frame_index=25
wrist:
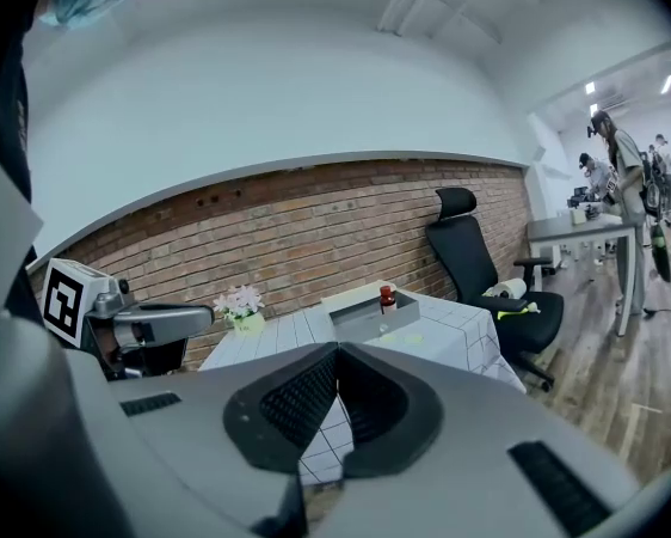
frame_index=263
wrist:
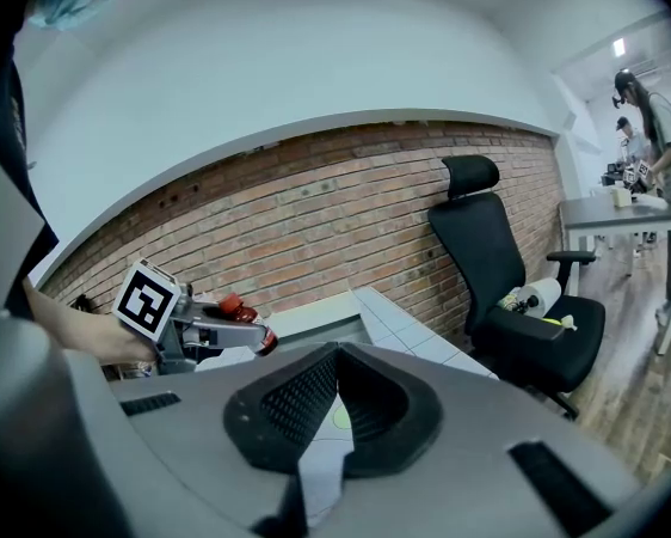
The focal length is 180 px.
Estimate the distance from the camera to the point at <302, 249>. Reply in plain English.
About 724 mm.

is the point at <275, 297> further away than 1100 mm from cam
No

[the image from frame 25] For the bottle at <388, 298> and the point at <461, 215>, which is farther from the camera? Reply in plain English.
The point at <461, 215> is the more distant one.

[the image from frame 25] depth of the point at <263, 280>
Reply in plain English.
It's about 827 mm away.

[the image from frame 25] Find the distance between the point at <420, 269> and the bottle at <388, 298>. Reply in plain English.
Roughly 674 mm in a straight line.

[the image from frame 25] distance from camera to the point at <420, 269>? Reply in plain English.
It's 1051 mm away.

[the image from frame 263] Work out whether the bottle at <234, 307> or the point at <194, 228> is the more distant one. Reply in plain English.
I'd go with the point at <194, 228>.

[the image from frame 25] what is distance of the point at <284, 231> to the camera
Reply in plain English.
Depth: 843 mm.

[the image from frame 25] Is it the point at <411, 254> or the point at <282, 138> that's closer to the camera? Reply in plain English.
It looks like the point at <282, 138> is nearer.

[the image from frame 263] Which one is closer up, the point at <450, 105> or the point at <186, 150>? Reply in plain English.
The point at <186, 150> is nearer.

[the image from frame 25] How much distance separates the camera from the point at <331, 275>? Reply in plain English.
Estimated at 909 mm.

